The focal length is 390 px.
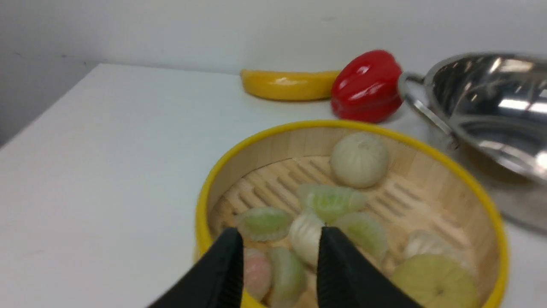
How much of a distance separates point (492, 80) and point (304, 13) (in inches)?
9.85

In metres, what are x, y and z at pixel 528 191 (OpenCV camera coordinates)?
(0.209, 0.027, 0.320)

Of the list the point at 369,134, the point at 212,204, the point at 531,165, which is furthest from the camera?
the point at 531,165

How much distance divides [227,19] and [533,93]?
39.7cm

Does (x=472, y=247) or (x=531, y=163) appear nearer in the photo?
(x=472, y=247)

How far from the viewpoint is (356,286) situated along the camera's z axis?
0.082 m

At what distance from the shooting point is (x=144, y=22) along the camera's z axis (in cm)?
52.8

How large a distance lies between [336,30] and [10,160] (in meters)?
0.409

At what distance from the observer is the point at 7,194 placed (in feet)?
1.087

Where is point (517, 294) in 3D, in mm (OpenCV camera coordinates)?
(189, 106, 302)

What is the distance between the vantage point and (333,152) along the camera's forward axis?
1.191 ft

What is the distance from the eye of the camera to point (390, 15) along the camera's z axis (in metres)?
0.509

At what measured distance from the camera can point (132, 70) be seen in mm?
545

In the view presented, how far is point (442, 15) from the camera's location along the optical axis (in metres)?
0.505

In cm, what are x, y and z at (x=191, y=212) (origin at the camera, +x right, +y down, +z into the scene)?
(-7.3, 4.7, 33.6)

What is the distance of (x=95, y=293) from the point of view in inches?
10.45

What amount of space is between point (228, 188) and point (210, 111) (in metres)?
0.166

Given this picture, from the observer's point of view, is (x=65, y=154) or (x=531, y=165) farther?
(x=531, y=165)

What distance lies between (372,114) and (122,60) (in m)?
0.364

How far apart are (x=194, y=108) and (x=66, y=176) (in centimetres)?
17.0

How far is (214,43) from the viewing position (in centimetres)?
54.2

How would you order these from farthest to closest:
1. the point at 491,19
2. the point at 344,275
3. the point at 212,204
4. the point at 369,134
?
the point at 491,19, the point at 369,134, the point at 212,204, the point at 344,275

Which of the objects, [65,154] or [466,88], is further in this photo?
[466,88]
